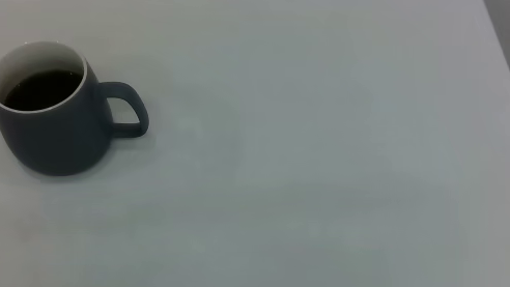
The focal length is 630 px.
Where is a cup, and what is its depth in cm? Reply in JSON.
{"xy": [48, 115], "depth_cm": 50.9}
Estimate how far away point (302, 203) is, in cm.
55.9
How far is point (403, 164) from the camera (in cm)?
57.8
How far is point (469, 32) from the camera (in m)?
0.658
